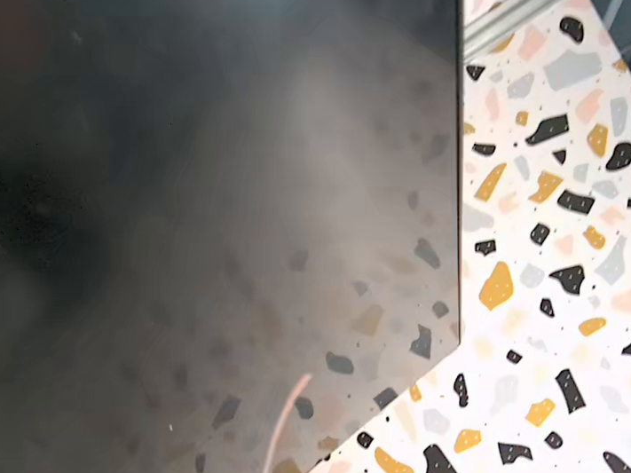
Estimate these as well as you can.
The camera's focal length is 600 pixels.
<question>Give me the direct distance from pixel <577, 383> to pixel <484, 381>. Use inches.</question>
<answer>Straight line: 4.4 inches.</answer>
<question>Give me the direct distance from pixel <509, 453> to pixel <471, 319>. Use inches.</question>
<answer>Straight line: 6.5 inches.</answer>
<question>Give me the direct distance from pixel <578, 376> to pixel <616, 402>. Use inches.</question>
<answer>Straight line: 2.1 inches.</answer>
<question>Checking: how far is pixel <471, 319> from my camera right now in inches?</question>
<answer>30.8 inches, roughly.</answer>
